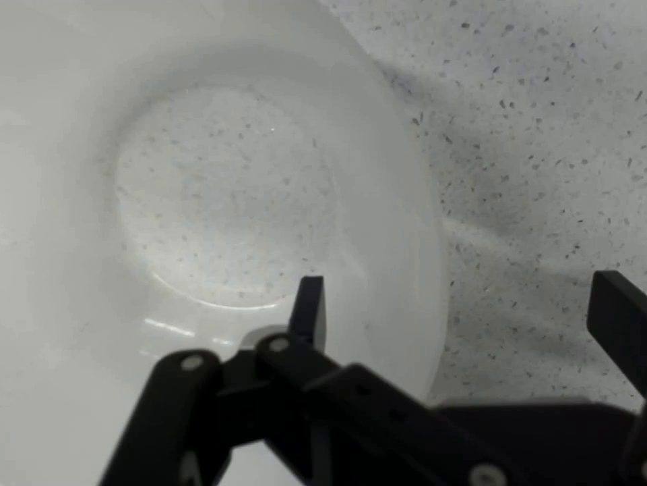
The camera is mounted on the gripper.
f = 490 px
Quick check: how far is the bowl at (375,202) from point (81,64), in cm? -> Roughly 13.8 cm
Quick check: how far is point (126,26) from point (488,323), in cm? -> Roughly 20.5 cm
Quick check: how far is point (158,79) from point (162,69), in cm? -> Roughly 0.5 cm
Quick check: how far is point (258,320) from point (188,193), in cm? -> Roughly 7.1 cm
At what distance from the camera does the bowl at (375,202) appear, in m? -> Roughly 0.219 m
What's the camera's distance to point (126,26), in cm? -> Roughly 20.9 cm
